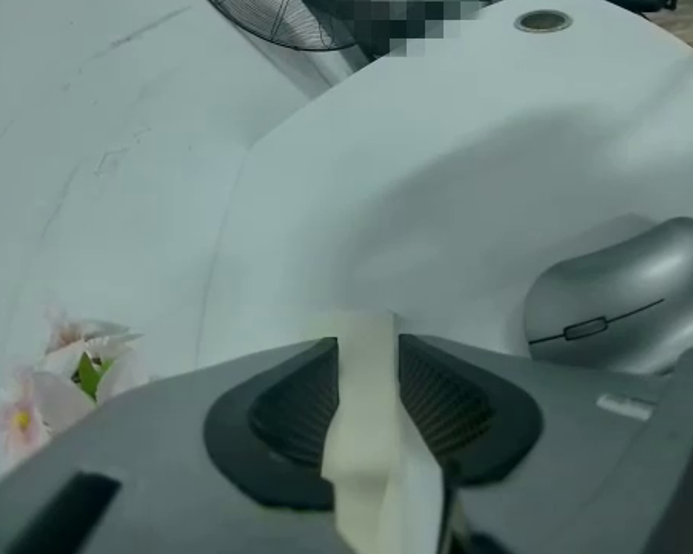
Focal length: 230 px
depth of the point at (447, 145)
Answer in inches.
approx. 6.3 inches
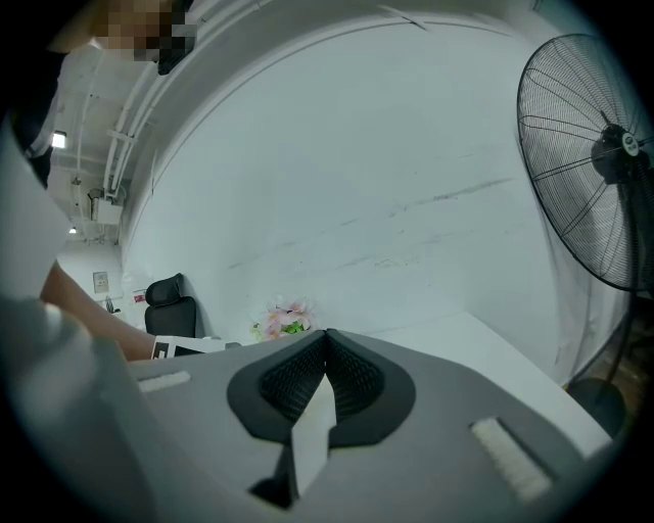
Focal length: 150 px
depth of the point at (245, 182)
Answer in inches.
approx. 20.7 inches
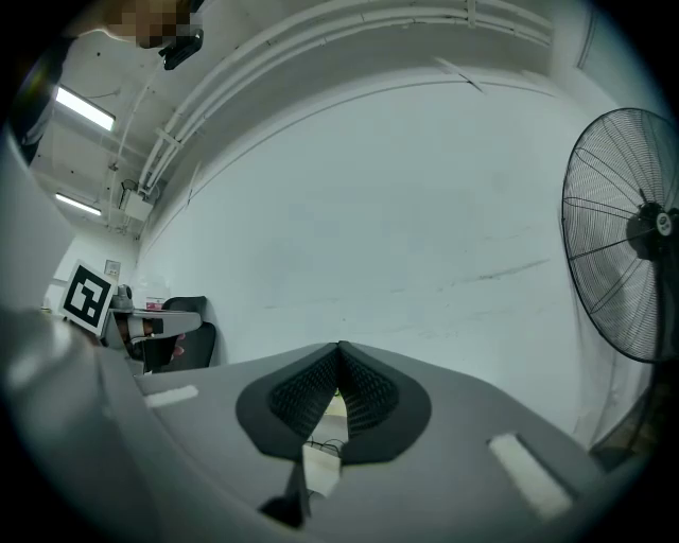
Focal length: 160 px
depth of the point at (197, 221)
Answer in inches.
approx. 38.3 inches
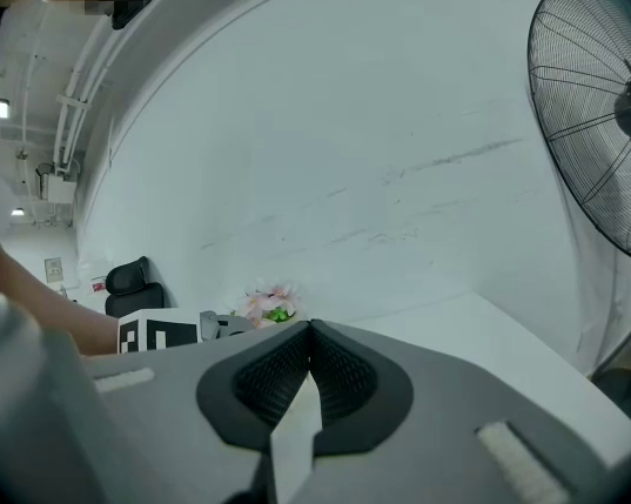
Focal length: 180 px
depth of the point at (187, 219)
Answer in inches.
approx. 22.3 inches
